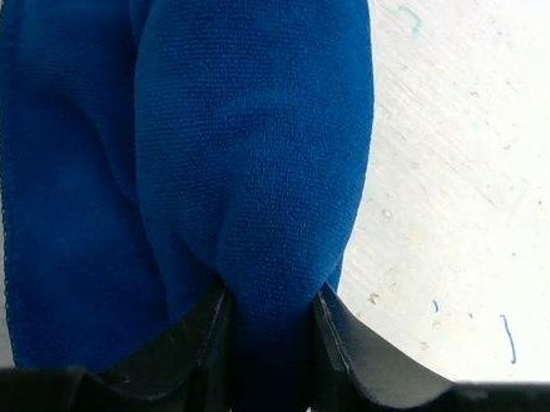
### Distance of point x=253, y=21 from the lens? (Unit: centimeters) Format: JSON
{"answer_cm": 12.3}

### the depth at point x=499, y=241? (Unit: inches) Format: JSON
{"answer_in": 8.9}

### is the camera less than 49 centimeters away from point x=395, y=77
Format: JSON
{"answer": true}

